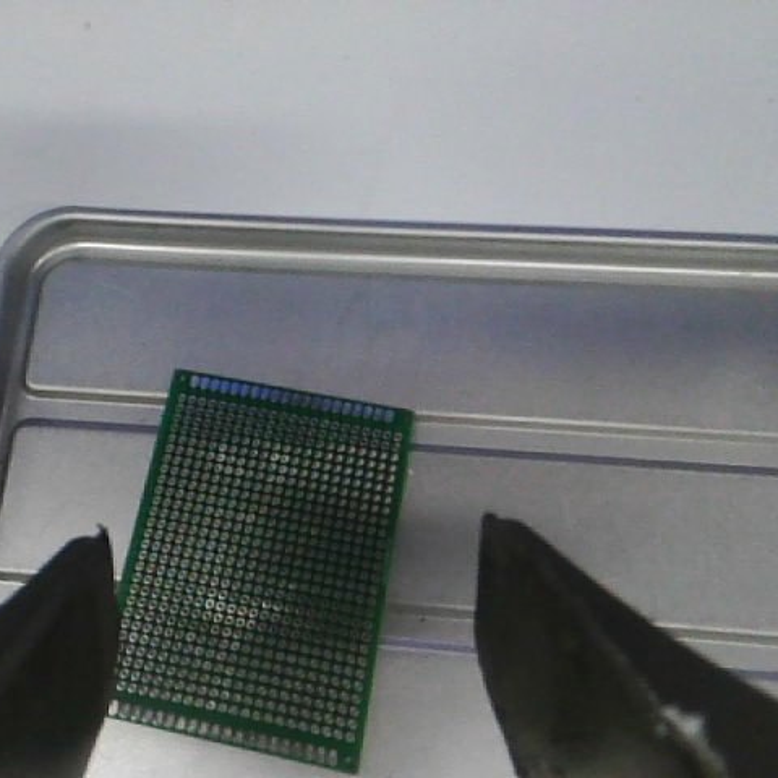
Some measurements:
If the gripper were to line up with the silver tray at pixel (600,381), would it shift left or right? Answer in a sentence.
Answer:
Aligning the TCP with the silver tray at pixel (600,381) requires a shift to the right.
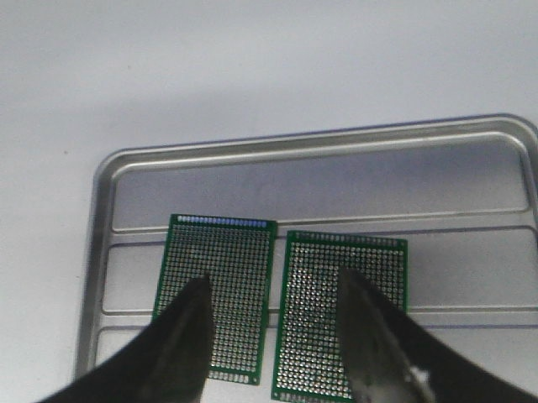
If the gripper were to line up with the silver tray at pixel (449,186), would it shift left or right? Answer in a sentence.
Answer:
Aligning the TCP with the silver tray at pixel (449,186) requires a shift to the right.
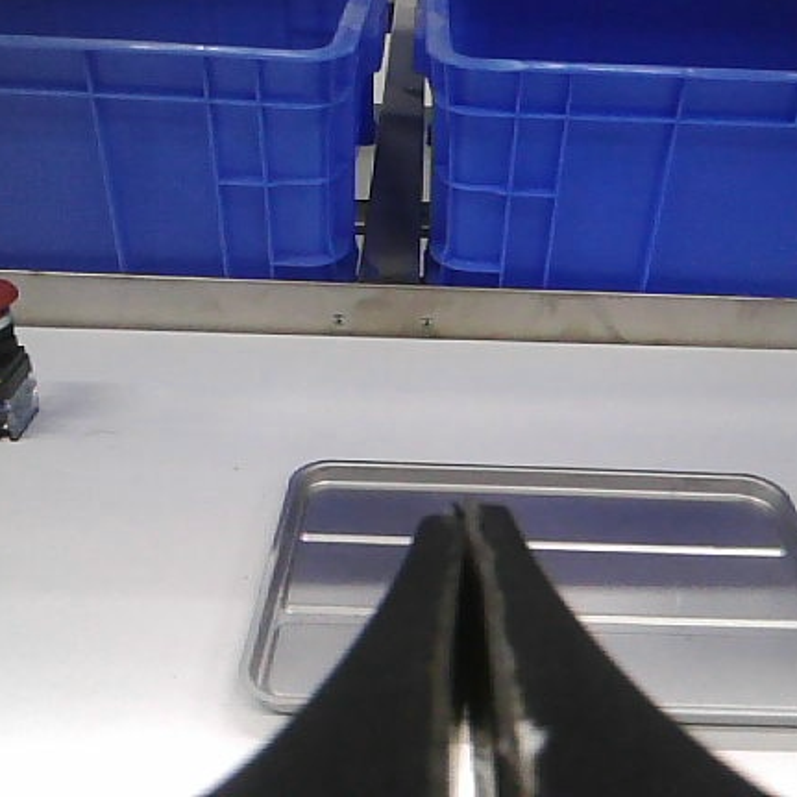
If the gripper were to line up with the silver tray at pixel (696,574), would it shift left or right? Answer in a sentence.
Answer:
Aligning the TCP with the silver tray at pixel (696,574) requires a shift to the right.
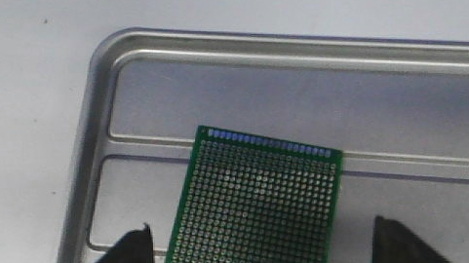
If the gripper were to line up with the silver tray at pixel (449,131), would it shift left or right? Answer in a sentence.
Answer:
Aligning the TCP with the silver tray at pixel (449,131) requires a shift to the right.
